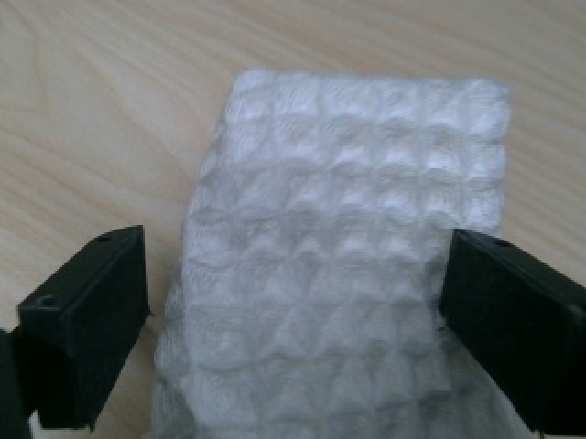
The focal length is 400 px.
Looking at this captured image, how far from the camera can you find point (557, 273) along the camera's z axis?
7.2 cm

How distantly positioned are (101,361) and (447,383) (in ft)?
0.231

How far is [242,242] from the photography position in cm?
9.2

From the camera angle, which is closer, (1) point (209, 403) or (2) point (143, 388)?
(1) point (209, 403)

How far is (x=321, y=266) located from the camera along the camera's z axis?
93 mm

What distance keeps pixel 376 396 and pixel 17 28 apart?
16.1cm

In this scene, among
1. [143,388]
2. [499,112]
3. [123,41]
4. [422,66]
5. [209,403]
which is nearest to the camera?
[209,403]

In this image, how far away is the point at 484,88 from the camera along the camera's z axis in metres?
0.119

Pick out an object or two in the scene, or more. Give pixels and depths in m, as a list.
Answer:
- cloth (343, 227): 0.097 m

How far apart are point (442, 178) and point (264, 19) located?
0.100m

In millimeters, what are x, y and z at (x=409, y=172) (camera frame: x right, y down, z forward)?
(29, -12, 105)

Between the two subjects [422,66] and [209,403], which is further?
[422,66]

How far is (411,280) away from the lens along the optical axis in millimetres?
95

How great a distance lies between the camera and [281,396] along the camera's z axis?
80 mm

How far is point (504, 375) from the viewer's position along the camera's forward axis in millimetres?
75

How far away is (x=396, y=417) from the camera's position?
8.3 cm

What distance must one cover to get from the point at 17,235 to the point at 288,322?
0.080 m

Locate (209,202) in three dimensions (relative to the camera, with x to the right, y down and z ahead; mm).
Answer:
(-20, -4, 96)
